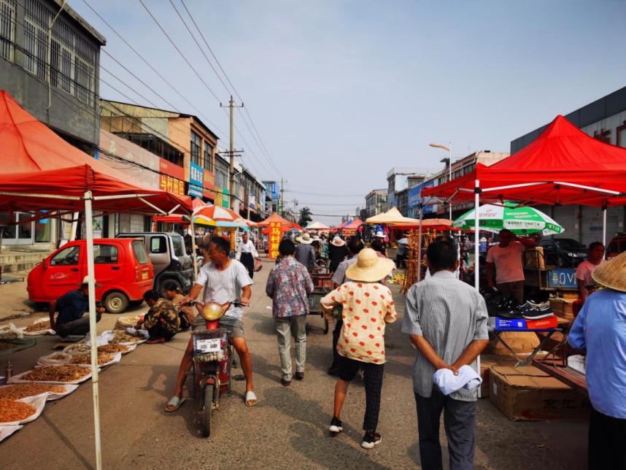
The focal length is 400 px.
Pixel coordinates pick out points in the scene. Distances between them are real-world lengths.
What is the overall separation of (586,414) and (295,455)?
10.3 feet

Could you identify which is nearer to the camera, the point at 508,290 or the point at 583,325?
the point at 583,325

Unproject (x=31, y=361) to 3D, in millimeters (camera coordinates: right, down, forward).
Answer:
(-4242, 1904, 6074)

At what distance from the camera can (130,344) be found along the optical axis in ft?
22.4

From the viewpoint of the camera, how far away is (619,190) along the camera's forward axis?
6570mm

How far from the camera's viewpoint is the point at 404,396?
487cm

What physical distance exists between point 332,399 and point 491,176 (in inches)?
134

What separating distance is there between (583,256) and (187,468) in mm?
13518

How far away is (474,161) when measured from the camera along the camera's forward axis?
132 feet

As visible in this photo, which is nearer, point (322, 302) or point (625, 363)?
point (625, 363)

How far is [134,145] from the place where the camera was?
1958 cm

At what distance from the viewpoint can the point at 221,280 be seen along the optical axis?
459 cm

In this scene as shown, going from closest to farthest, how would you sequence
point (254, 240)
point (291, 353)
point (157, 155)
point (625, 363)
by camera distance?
point (625, 363) < point (291, 353) < point (157, 155) < point (254, 240)

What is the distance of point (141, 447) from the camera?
11.8ft

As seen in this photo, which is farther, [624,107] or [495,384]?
[624,107]

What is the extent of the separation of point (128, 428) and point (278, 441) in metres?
1.52

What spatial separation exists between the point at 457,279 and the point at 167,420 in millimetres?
3279

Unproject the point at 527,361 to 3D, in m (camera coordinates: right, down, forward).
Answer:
(2.73, 1.61, 5.14)

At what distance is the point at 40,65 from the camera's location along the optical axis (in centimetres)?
1308

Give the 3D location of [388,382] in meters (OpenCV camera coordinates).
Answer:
(0.99, 1.95, 5.32)

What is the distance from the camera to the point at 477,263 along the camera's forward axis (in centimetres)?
504

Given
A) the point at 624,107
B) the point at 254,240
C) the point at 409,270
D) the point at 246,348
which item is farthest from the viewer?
the point at 254,240

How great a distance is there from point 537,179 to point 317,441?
4242mm
